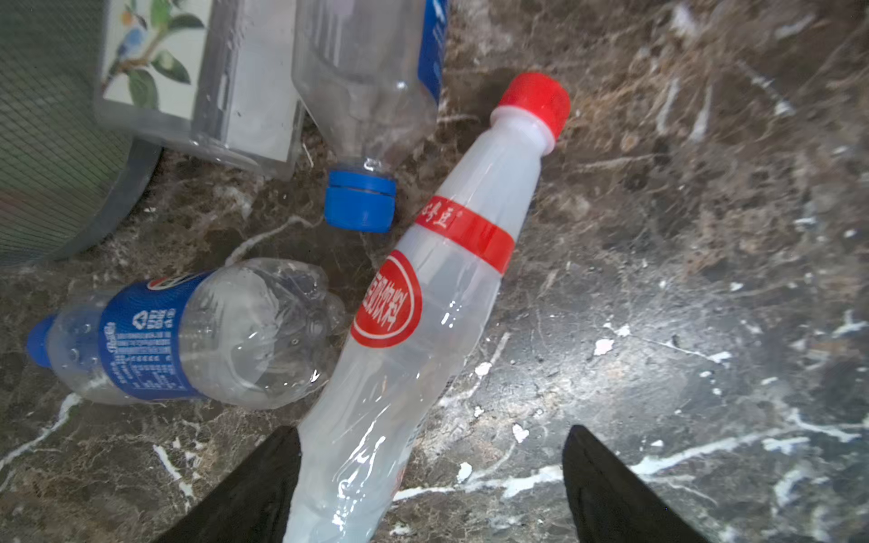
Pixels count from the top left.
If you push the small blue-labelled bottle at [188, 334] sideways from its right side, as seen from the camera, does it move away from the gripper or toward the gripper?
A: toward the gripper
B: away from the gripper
B: away from the gripper
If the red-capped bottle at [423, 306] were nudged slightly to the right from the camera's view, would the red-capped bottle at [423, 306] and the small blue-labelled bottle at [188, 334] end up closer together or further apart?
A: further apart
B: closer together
A: further apart
